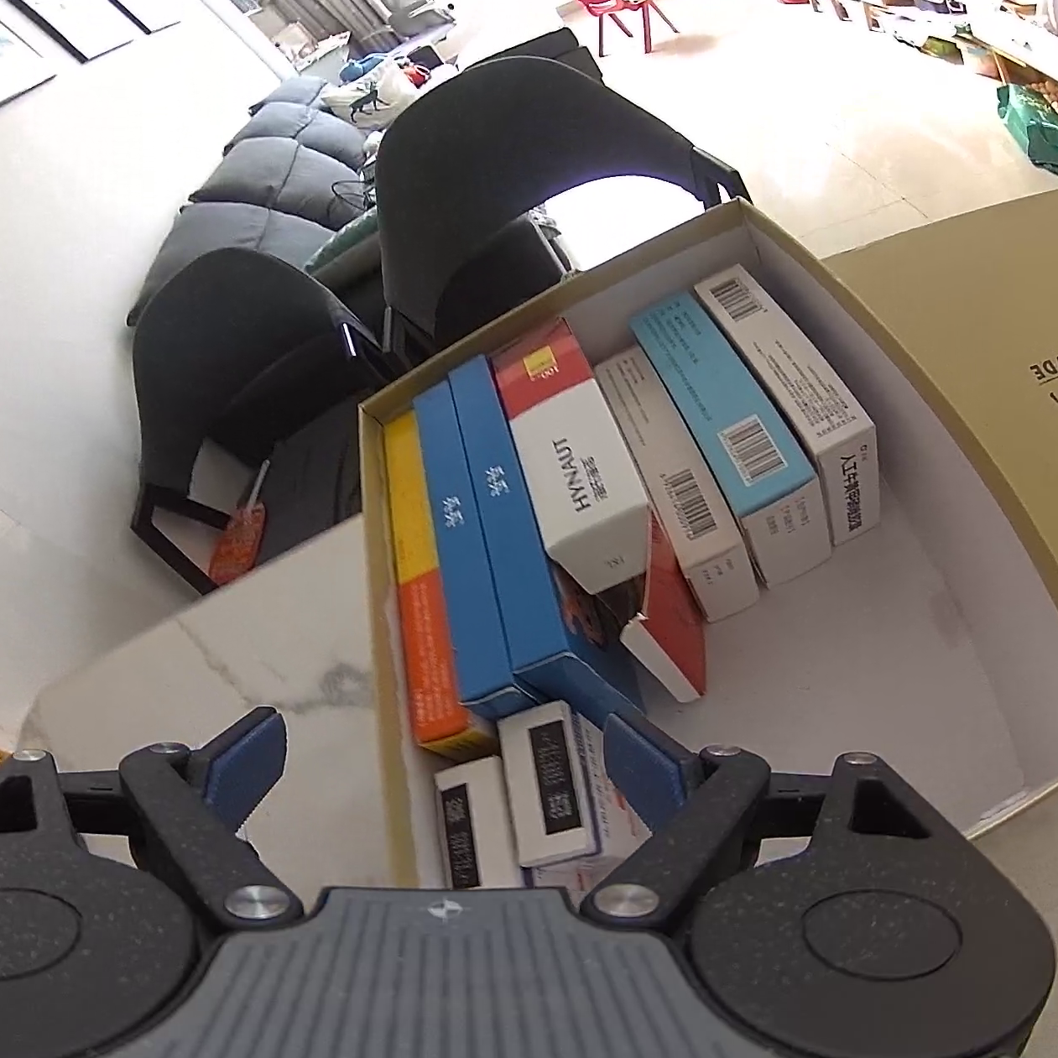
[request] Estimate, in the real 3D scene, the distance from the white HYNAUT box near (586,487) to the tan cardboard box near (942,394).
A) 8.1cm B) 4.6cm C) 14.2cm
[reply] C
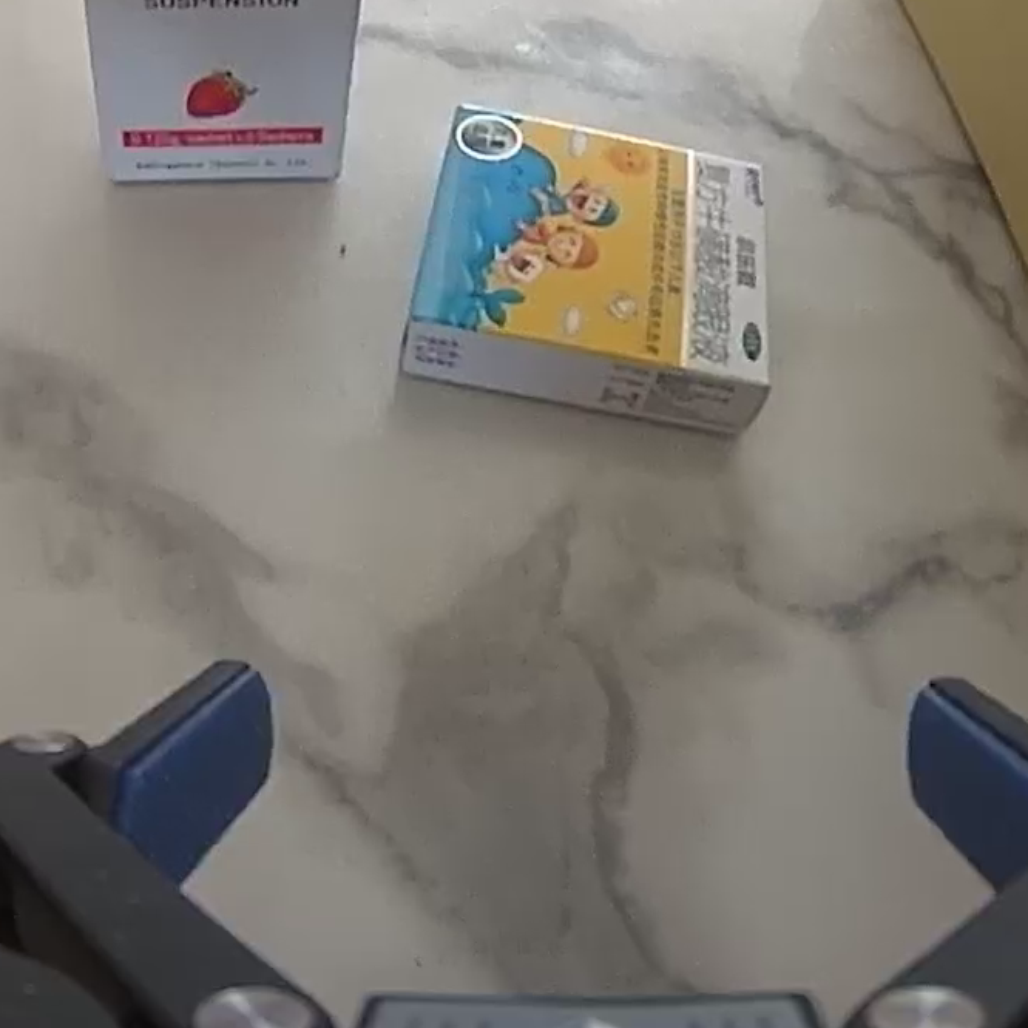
[request] Estimate, in the real 3D scene, the distance from the colourful cartoon box near (599,272) to the upright white strawberry box near (224,27).
A) 9.6cm B) 6.6cm
[reply] A
